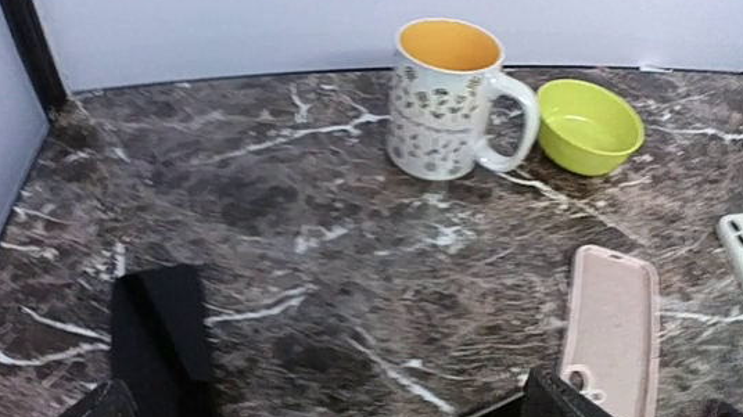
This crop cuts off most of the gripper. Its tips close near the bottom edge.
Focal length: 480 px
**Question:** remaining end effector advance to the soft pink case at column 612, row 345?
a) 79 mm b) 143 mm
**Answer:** b

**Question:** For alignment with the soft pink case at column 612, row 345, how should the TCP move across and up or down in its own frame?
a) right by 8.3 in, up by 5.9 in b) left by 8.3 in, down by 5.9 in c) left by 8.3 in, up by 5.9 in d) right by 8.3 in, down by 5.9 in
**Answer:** d

